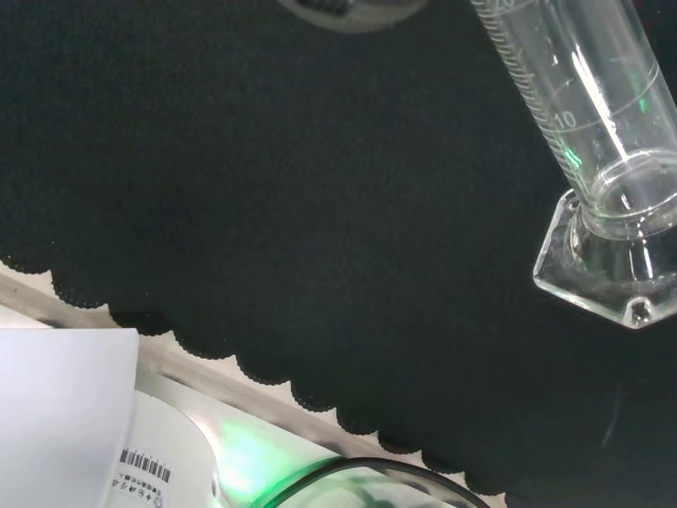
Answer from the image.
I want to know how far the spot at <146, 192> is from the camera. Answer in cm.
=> The spot at <146, 192> sits about 31.5 cm away.
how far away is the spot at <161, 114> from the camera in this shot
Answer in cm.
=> I'd estimate 29.7 cm.
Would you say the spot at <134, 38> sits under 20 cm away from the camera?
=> no
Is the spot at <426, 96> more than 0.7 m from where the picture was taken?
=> no
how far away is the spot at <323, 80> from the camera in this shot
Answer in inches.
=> It's roughly 11.6 in from the lens.
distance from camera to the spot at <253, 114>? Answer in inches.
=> 11.8 in.
